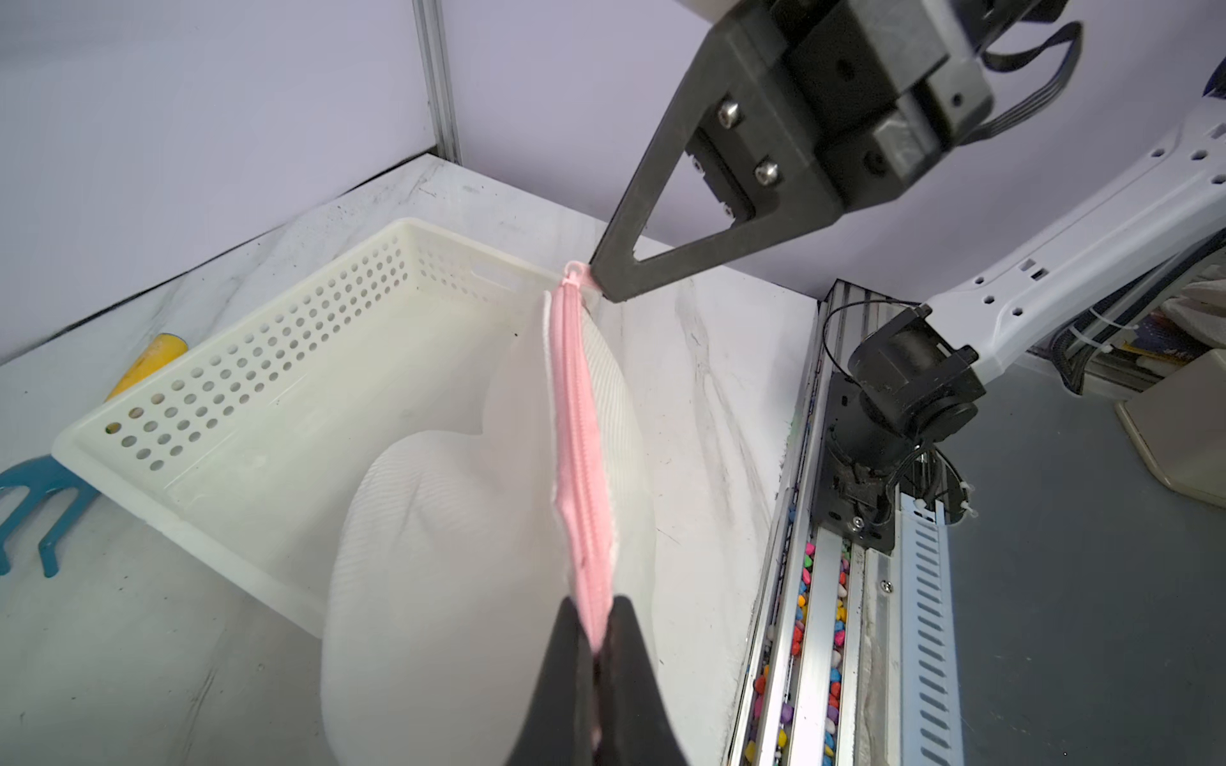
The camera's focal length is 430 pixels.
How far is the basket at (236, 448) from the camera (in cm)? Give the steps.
Physical span ~ 35.1 cm
Edge pixels: (181, 546), (429, 224)
Span in pixels = sqrt((429 - 181)**2 + (546 - 224)**2) = 406 px
Distance = focal length * physical span / span in pixels = 430 * 35.1 / 406 = 37.2 cm
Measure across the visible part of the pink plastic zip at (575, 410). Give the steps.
Physical span ~ 8.9 cm
Edge pixels: (564, 277), (595, 652)
Span in pixels = sqrt((595 - 564)**2 + (652 - 277)**2) = 376 px
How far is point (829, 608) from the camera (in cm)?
35.6
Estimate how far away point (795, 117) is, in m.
0.130
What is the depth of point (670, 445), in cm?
43.7
